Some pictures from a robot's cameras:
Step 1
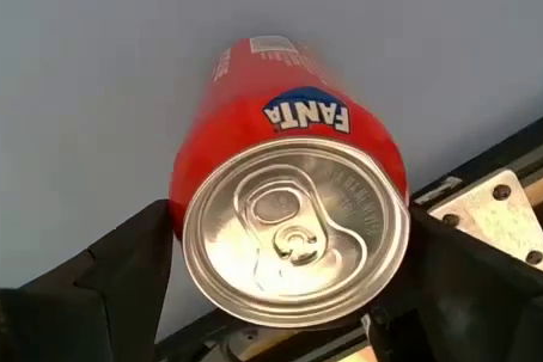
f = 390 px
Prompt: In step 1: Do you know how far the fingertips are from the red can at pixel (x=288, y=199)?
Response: 3.2 cm

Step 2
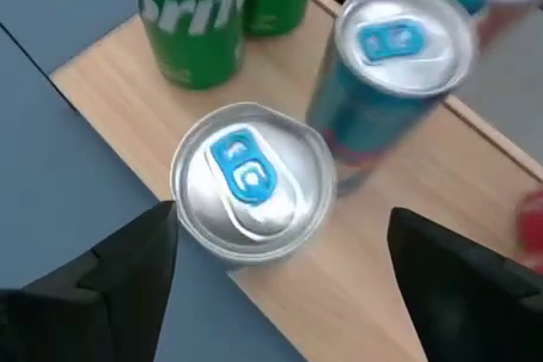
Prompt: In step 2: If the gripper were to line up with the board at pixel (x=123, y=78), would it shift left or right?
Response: left

